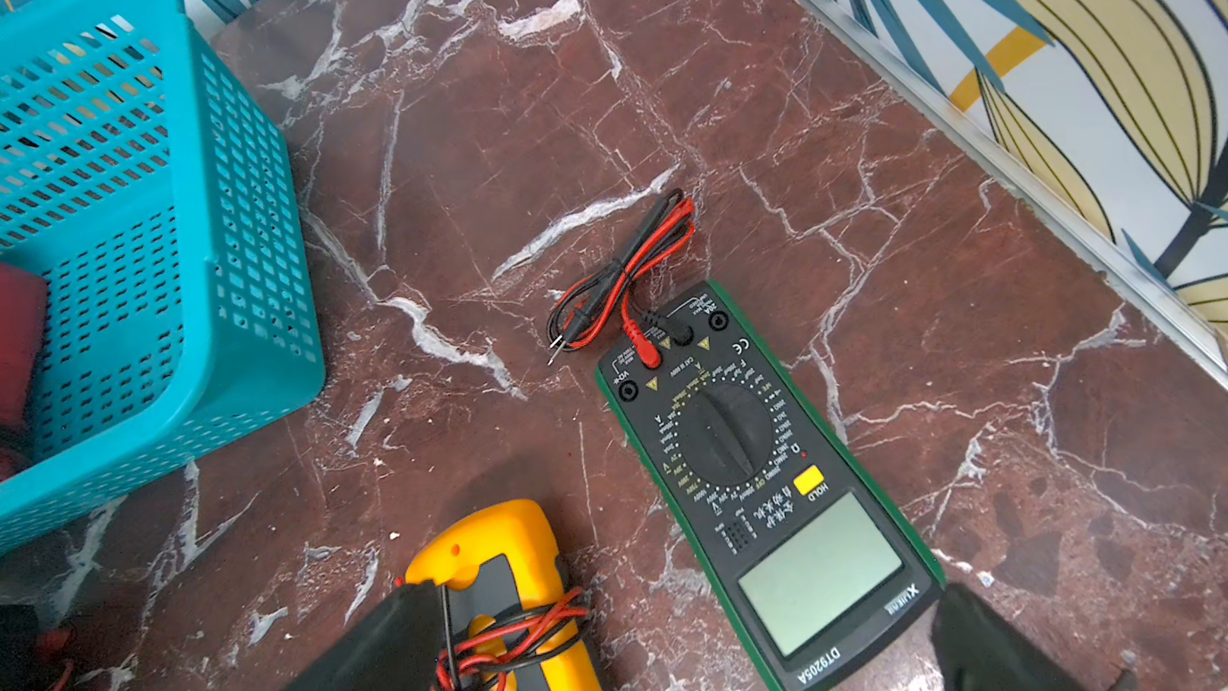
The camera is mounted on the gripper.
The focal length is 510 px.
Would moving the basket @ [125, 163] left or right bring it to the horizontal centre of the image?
Right.
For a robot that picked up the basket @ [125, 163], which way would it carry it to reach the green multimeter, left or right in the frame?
Right.
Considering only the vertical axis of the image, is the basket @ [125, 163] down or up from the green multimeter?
Up.
